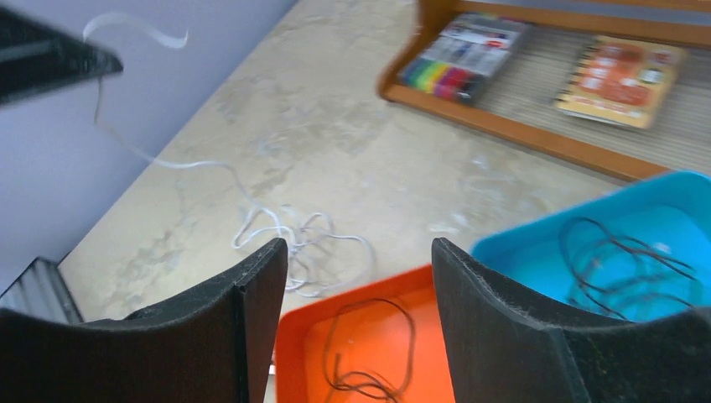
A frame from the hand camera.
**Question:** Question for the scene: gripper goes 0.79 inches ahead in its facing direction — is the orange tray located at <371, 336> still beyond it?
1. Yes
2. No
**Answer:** 1

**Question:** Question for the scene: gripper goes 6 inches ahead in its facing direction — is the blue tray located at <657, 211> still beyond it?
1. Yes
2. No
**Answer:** 2

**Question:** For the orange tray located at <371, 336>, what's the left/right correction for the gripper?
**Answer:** 0.4 inches right.

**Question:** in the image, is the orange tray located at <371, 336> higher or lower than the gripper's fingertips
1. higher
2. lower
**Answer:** 2

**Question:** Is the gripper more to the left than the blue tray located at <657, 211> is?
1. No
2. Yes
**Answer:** 2

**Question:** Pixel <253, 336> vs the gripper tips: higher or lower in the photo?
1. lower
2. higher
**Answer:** 1

